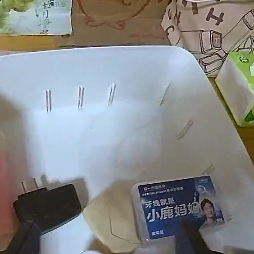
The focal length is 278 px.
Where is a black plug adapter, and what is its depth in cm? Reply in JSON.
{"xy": [48, 206], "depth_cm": 24.5}
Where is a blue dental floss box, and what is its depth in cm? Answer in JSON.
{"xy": [178, 209], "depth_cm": 24.9}
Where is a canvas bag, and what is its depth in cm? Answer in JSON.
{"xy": [235, 22], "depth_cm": 31.3}
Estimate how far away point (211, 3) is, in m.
0.300
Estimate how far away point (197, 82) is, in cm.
28.2
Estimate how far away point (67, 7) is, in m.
0.412
